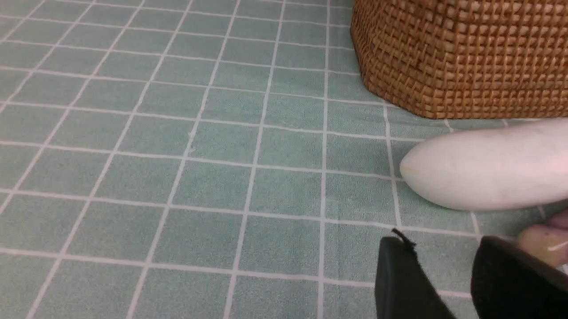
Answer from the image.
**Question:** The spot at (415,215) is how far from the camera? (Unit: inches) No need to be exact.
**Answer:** Roughly 10 in.

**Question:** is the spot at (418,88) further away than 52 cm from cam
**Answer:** Nope.

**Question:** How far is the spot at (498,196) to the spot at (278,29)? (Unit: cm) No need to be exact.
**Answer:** Straight line: 25 cm.

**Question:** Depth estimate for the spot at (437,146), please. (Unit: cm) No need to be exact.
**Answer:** It's roughly 24 cm from the lens.

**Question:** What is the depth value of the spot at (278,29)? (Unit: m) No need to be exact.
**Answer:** I'd estimate 0.38 m.

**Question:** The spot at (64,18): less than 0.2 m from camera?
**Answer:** Nope.

